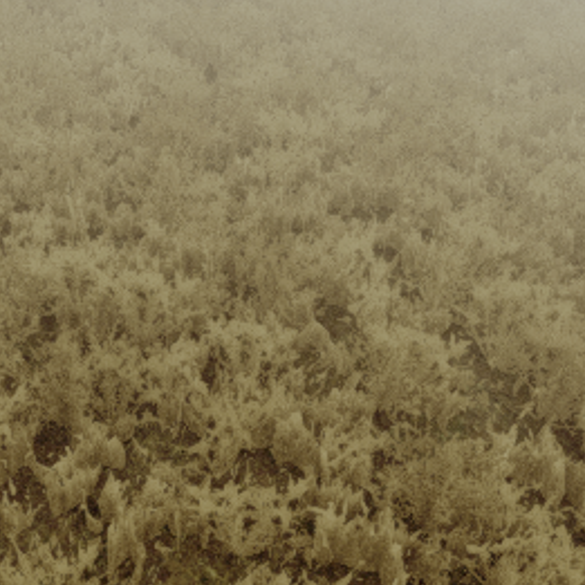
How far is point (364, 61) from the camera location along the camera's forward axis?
8287 millimetres

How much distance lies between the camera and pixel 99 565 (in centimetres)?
380

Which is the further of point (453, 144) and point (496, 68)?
point (496, 68)

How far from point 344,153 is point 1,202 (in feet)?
10.3

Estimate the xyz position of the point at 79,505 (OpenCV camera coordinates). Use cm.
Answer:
(-111, 106, 400)

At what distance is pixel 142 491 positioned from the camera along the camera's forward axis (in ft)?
13.5

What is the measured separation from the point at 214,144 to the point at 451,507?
385cm

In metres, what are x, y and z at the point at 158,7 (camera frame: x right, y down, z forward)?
(-1.80, -3.80, 8.98)

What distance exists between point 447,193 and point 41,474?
14.2ft

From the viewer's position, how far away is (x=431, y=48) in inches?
352

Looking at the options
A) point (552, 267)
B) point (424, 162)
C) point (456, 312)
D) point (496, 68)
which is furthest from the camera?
point (496, 68)

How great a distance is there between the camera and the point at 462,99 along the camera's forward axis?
703 centimetres

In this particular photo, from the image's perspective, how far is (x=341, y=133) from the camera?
22.6 feet

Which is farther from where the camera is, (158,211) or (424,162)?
(424,162)

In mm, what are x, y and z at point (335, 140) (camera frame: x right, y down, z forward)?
(409, -1487, 6752)

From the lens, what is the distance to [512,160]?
23.4 ft

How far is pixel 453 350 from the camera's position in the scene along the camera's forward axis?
458cm

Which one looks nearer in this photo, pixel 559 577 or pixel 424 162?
pixel 559 577

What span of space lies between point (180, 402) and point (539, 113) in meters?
5.70

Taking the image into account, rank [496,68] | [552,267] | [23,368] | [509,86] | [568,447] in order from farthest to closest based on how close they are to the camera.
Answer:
[496,68] > [509,86] > [552,267] > [568,447] > [23,368]

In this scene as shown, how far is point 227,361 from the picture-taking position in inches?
184

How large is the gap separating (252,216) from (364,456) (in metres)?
2.21

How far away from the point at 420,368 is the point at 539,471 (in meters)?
0.87
